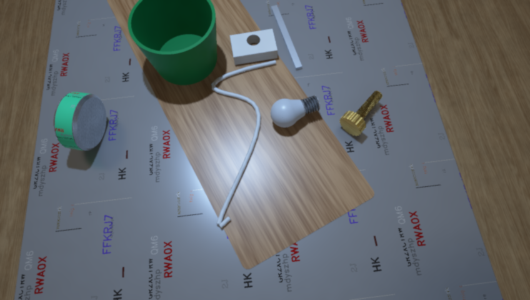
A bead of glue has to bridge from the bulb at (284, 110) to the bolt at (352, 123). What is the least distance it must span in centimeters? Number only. 3.4
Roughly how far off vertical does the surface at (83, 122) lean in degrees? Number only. 0
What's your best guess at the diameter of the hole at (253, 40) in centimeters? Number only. 2.3
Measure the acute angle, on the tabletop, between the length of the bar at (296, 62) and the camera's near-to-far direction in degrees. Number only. 13
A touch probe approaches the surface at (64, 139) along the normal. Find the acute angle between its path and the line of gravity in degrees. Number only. 65
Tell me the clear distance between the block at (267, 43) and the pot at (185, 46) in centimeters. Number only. 2.5
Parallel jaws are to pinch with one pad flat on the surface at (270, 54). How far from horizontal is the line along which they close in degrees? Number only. 1
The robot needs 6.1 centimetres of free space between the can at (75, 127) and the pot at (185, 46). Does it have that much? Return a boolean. true
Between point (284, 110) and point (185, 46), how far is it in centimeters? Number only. 22.9
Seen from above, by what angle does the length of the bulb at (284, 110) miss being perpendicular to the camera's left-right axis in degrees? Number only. 75
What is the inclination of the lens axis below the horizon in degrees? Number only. 67
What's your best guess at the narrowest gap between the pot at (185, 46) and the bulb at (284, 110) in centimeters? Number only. 12.7
